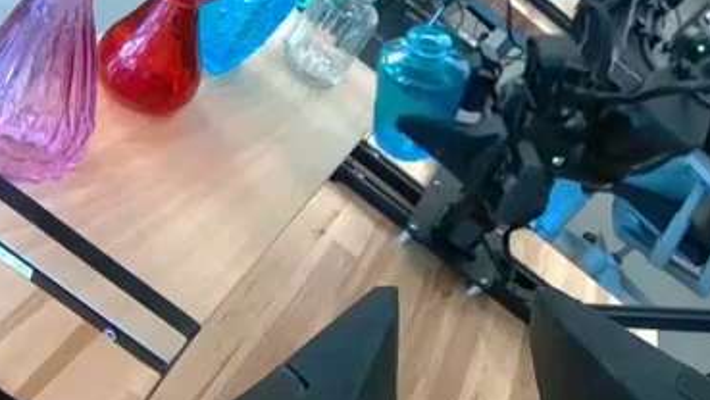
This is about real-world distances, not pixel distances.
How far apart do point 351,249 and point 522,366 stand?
9.49 inches

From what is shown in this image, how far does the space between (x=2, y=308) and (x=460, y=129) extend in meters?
0.353

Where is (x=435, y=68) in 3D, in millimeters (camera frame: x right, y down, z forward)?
(59, -95, 450)

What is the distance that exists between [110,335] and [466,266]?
0.486 m

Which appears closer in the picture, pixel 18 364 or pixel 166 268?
pixel 166 268

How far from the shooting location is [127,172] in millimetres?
411

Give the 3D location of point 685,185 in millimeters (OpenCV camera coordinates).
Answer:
(1065, -47, 1907)

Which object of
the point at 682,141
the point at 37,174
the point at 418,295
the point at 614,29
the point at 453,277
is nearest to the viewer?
the point at 37,174

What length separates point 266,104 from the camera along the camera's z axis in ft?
1.735

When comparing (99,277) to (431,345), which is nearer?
(99,277)

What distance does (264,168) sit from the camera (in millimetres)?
479

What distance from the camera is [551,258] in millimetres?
882

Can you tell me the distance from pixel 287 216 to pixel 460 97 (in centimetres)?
15.7

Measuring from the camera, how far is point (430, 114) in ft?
1.518

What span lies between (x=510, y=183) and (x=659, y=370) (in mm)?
377

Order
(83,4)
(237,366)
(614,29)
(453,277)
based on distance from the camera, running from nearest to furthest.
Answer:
(83,4)
(237,366)
(614,29)
(453,277)

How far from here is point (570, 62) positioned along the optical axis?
0.445 metres

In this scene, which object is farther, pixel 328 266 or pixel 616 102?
pixel 328 266

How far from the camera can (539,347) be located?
9.8cm

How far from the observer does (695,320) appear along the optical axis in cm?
67.1

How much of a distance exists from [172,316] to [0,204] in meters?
0.105

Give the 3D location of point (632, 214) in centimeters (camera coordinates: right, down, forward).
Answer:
(95.3, 4.9, 205.6)

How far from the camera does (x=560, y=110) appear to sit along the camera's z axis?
0.462m
